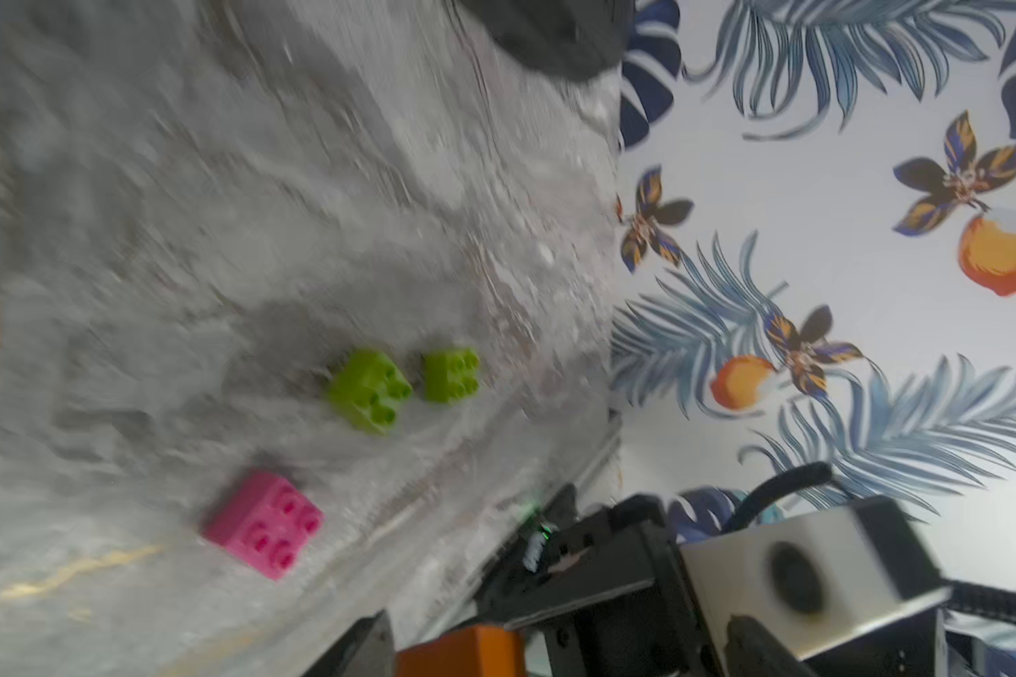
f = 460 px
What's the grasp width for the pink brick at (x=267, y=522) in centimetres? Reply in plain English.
A grasp on the pink brick at (x=267, y=522) requires a jaw opening of about 3.7 cm.

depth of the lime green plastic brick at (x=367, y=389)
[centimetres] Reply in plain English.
The lime green plastic brick at (x=367, y=389) has a depth from the camera of 23.0 cm.

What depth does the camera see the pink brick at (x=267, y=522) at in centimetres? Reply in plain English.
The distance between the lens and the pink brick at (x=267, y=522) is 19.6 cm.

